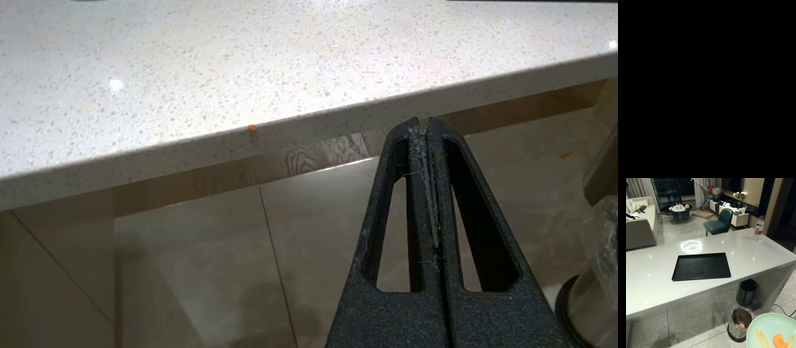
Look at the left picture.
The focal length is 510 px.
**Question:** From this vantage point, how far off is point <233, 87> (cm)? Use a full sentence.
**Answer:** The estimated depth of point <233, 87> from the camera is 46.6 cm.

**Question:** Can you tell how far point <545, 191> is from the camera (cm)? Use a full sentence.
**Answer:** The camera is separated from point <545, 191> by 143.5 cm.

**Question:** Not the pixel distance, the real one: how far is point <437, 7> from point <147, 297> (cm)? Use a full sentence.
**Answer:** Measured in 3D, the distance from point <437, 7> to point <147, 297> is 105.8 cm.

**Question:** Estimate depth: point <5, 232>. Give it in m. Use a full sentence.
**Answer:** Measured from the camera, point <5, 232> is 0.788 m away.

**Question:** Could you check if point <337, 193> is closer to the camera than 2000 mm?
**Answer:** yep

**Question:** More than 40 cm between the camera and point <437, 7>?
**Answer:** yep

